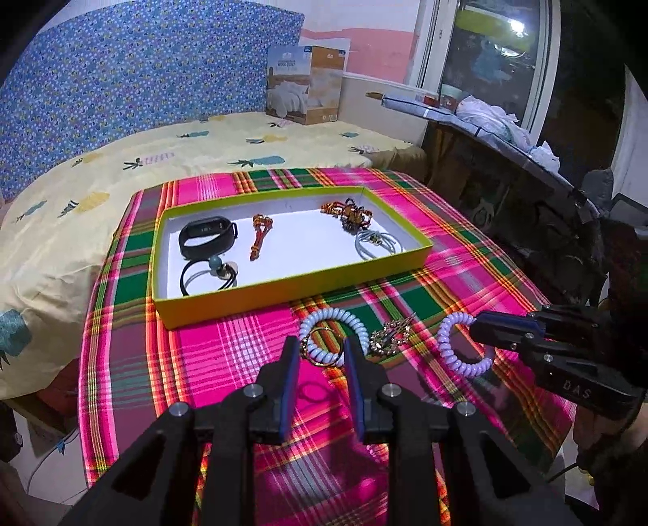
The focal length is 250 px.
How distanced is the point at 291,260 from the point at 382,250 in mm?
111

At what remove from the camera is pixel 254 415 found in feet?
0.229

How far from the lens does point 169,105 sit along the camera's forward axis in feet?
2.977

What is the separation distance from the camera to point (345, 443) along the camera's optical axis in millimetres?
136

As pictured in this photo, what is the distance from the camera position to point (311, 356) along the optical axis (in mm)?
177

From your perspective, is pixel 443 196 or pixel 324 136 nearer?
pixel 324 136

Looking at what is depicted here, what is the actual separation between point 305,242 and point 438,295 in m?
0.161

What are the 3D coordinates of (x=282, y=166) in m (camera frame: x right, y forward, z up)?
(-0.110, 0.664, 0.323)

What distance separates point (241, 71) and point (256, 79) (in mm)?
132

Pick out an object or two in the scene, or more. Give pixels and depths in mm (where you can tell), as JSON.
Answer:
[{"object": "yellow-green box", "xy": [283, 291], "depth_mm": 200}, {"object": "small gold ring", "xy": [320, 350]}, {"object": "pale blue coil bracelet", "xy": [334, 330]}, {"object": "gold ornate clip", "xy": [390, 335], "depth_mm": 196}, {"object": "black band", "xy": [209, 236]}]

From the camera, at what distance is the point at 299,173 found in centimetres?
43.3

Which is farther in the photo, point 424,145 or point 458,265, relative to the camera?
point 424,145

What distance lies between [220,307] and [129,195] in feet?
1.780

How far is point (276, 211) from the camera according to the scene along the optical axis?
316 millimetres

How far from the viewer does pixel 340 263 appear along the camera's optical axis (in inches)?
10.31

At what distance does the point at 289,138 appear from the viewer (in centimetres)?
94.4

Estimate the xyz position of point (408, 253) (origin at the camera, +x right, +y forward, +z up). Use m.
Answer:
(0.090, 0.245, 0.025)

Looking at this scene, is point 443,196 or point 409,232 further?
point 443,196
